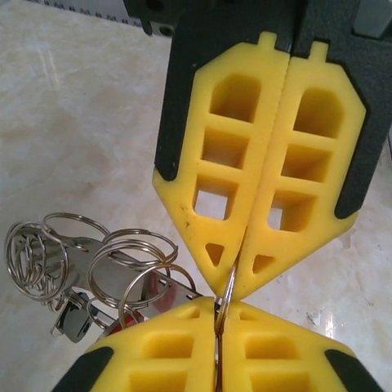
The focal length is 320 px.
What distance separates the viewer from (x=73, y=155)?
1.284 ft

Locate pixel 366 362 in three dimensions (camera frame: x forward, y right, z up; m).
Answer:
(0.264, 0.147, -0.143)

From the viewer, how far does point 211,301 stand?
8.7 cm

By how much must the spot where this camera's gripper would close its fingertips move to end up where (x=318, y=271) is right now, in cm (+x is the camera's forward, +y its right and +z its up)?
(22.3, 11.7, -4.1)

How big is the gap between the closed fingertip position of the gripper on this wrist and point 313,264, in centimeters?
25.6

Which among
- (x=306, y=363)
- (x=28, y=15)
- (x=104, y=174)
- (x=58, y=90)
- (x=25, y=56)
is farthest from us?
(x=28, y=15)

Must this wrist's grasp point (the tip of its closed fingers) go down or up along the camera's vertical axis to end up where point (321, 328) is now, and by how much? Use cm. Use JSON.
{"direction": "down", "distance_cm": 8.5}

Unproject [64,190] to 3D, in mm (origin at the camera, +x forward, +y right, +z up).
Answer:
(357, -142, 6)

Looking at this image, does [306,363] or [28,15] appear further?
[28,15]

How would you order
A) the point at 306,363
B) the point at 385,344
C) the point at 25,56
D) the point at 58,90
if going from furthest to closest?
the point at 25,56, the point at 58,90, the point at 385,344, the point at 306,363

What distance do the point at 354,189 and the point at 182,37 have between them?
0.053 m

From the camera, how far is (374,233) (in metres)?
0.351

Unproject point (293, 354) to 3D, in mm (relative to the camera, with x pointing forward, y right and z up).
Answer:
(66, 21, -34)

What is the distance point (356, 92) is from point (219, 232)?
4.5 centimetres

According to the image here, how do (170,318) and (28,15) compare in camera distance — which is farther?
(28,15)

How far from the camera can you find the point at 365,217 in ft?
1.194

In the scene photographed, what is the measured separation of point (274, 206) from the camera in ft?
0.286

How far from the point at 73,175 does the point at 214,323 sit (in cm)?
33.2

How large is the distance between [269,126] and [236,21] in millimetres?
24

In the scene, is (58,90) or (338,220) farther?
(58,90)

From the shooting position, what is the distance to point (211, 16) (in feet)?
0.228

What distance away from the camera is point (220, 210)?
1.164 ft

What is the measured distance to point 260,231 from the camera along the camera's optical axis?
79 millimetres

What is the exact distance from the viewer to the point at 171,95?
0.074m

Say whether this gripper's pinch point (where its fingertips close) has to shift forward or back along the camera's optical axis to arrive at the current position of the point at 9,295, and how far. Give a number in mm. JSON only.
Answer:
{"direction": "forward", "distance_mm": 189}

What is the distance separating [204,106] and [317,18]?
3.0 cm
